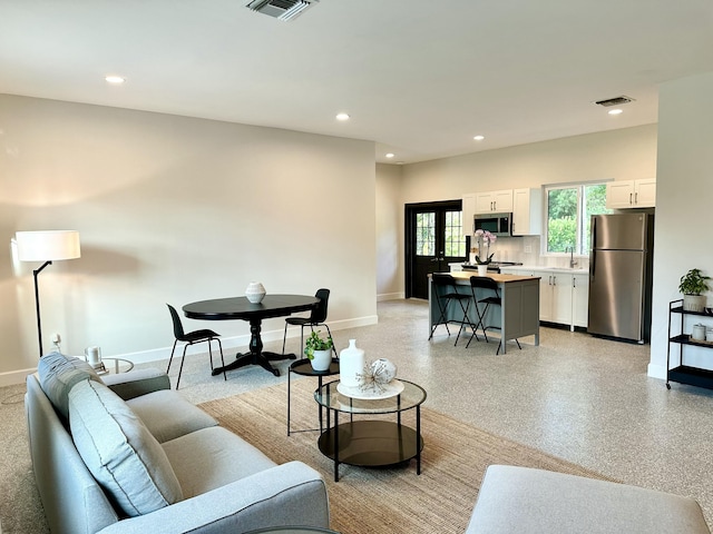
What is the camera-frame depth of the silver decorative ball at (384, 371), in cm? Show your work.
Edge pixels: (369, 371), (396, 371)
True size across the view ~ 15.6 cm
Size in the image = 396 - 369 = 27 px
Focal length ~ 470 px
Depth = focal length * true size / size in the image = 470 * 15.6 / 27 = 271.6 cm
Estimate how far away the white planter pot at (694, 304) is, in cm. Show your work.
Edge pixels: (683, 303), (706, 303)
True size across the view ~ 20.2 cm
Size in the image = 706 - 683 = 23 px
Depth = focal length * true size / size in the image = 470 * 20.2 / 23 = 412.8 cm
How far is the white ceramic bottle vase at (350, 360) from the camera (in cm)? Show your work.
Edge pixels: (352, 338), (352, 387)
True size across the view ~ 28.1 cm
Size in the image = 387 - 338 = 49 px
Depth = focal length * true size / size in the image = 470 * 28.1 / 49 = 269.5 cm
